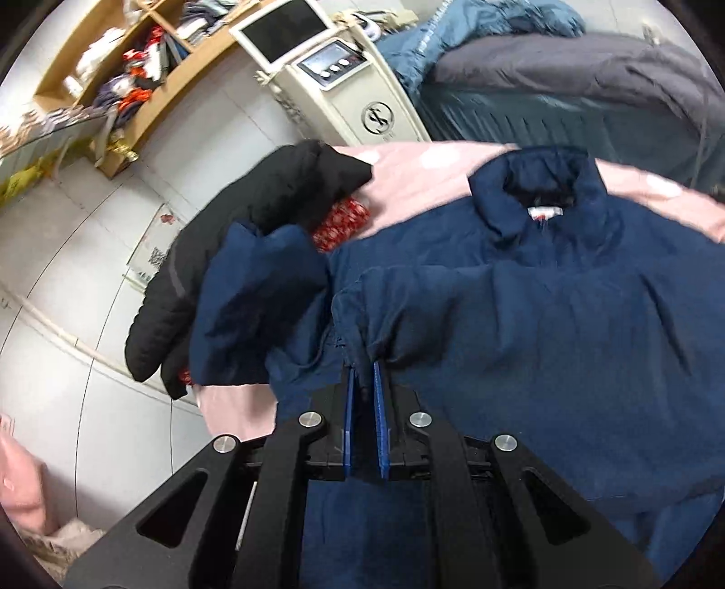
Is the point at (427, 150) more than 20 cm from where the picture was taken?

Yes.

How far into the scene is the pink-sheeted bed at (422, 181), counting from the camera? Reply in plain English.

The pink-sheeted bed at (422, 181) has a depth from the camera of 45 cm.

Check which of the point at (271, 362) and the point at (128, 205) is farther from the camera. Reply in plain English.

Of the point at (271, 362) and the point at (128, 205), the camera is farther from the point at (128, 205).

